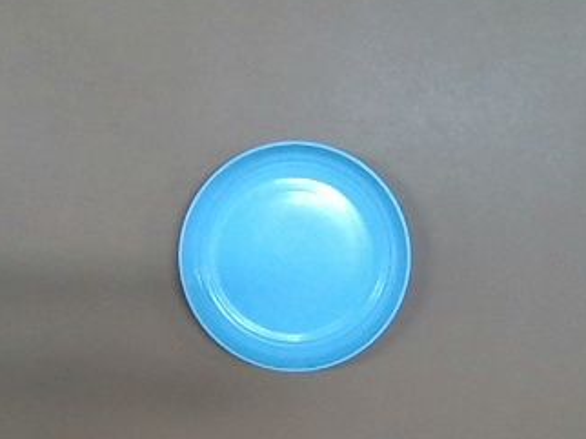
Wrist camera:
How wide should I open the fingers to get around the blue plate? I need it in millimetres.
196mm or so.
